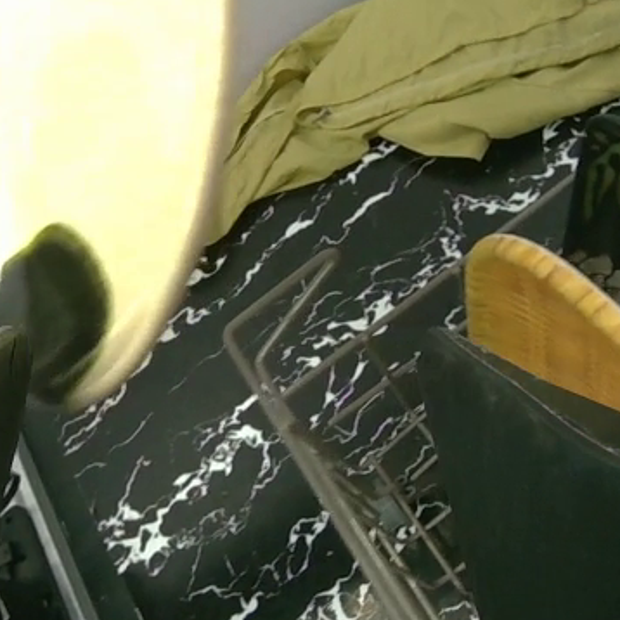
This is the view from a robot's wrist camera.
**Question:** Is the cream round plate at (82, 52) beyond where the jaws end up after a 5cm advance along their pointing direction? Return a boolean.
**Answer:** True

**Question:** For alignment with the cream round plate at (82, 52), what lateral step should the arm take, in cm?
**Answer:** left: 3.5

